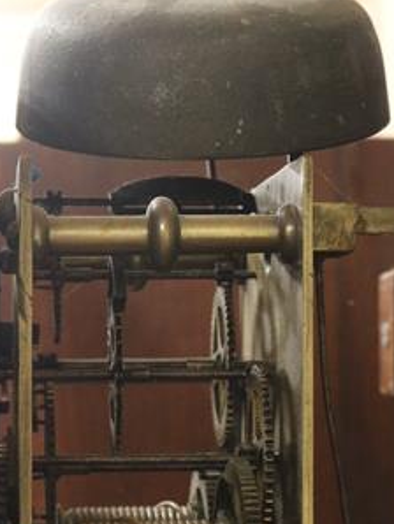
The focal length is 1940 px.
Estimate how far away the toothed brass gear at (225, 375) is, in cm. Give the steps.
Endpoints: (222, 282), (225, 447)
True size: about 4.8 cm
Apparent size = sqrt((225 - 222)^2 + (447 - 282)^2) = 165 px
Distance = focal length * true size / apparent size = 1940 * 4.8 / 165 = 56.4 cm
